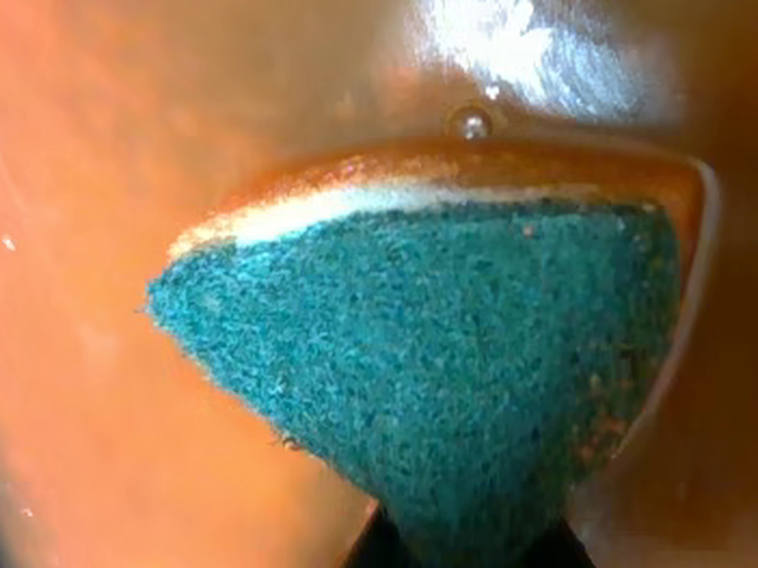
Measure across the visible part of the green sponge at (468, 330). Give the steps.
Real span ~ 4.0 cm
Endpoints: (326, 461), (608, 203)
Span in the image = sqrt((608 - 326)**2 + (461 - 203)**2) = 382 px
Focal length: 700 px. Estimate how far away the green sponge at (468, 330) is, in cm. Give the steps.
Depth = focal length * real span / span in the image = 700 * 4.0 / 382 = 7.3 cm
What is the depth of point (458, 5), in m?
0.078
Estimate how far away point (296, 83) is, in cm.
8.5
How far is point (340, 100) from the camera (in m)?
0.084
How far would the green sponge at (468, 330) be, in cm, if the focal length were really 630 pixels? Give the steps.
Depth = focal length * real span / span in the image = 630 * 4.0 / 382 = 6.6 cm
